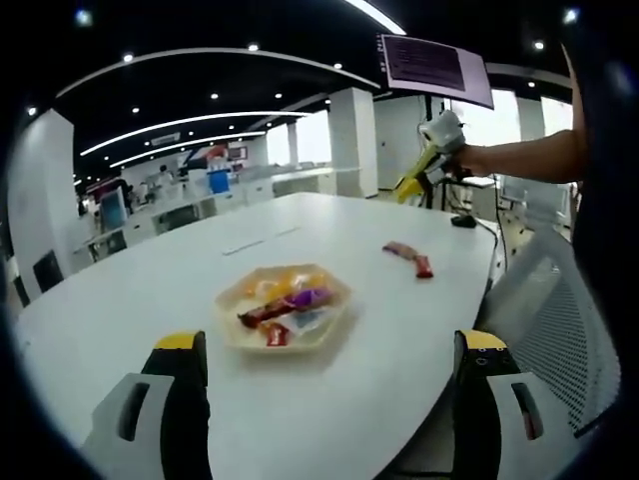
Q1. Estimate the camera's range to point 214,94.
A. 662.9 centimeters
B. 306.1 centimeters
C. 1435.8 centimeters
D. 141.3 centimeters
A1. B. 306.1 centimeters

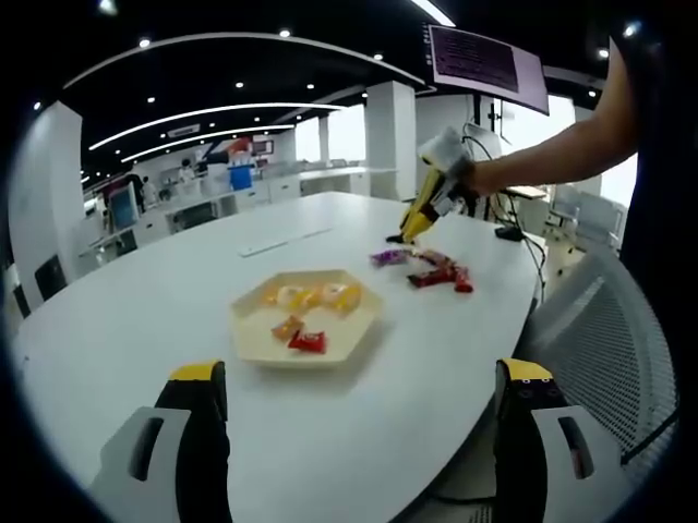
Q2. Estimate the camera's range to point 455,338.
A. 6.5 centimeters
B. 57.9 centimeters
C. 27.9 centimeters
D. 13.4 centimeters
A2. C. 27.9 centimeters

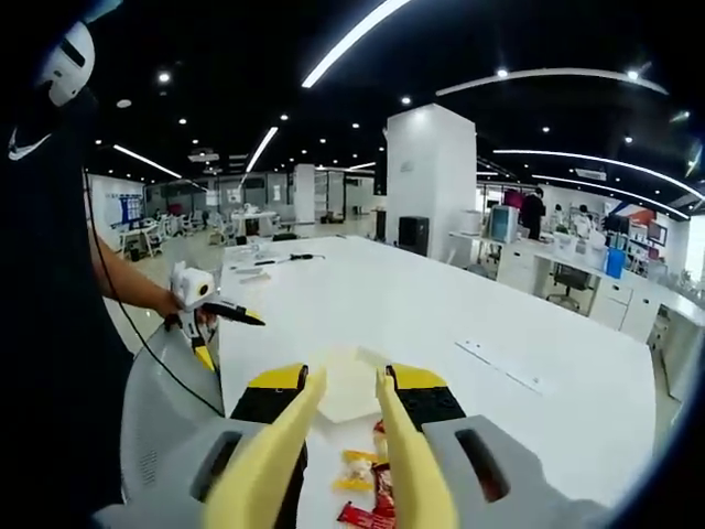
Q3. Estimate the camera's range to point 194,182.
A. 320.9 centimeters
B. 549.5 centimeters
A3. B. 549.5 centimeters

